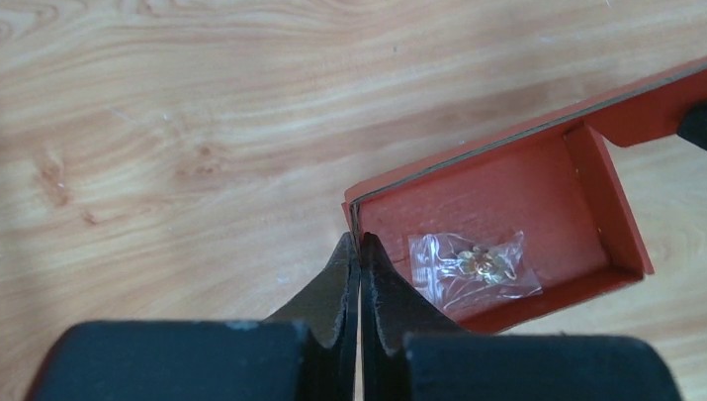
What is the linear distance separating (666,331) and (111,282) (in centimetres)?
31.1

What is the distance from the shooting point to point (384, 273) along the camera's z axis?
106mm

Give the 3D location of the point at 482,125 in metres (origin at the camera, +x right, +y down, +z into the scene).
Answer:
(0.072, -0.042, 0.236)

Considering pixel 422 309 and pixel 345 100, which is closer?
pixel 422 309

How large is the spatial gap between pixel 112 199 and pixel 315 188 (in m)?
0.118

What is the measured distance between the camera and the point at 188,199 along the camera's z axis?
0.246 m

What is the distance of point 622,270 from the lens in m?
0.214

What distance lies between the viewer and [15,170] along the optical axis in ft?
0.828

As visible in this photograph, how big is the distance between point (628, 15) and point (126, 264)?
12.52 inches

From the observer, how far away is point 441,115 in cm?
23.8

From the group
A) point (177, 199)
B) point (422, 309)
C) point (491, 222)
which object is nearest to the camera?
point (422, 309)

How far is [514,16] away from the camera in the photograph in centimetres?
23.6

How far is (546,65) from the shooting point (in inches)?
9.23

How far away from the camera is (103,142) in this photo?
0.250 metres

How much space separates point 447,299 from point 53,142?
24.2 cm

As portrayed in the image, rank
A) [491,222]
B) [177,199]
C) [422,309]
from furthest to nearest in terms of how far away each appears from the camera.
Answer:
[177,199]
[491,222]
[422,309]

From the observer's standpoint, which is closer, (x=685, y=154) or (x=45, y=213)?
(x=685, y=154)

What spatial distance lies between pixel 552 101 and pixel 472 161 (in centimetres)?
6.1

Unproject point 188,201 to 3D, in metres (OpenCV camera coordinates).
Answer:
(-0.094, 0.001, 0.246)

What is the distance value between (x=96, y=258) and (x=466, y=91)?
0.232 m

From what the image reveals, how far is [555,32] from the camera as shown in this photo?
235 mm

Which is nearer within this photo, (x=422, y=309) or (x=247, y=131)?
(x=422, y=309)

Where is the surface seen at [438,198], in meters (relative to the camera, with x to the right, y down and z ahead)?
(0.045, -0.001, 0.226)
